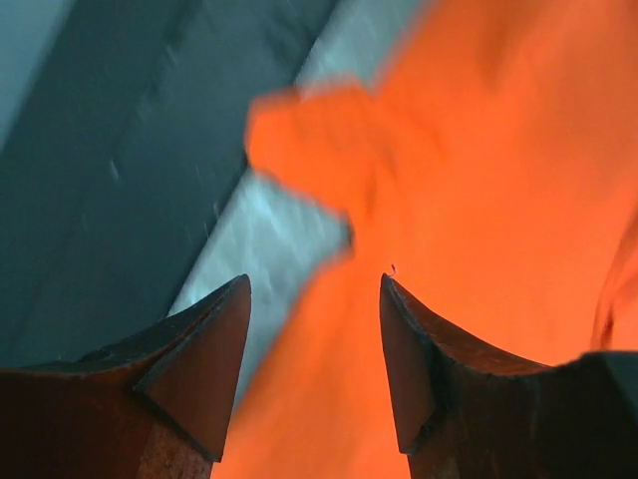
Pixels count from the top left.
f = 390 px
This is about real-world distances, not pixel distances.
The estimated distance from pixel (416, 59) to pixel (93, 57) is 17.5 centimetres.
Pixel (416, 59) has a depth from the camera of 22.2 centimetres.
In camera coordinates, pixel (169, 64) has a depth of 20.9 centimetres.
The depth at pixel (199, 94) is 21.3 centimetres.
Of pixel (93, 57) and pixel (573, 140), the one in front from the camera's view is pixel (93, 57).
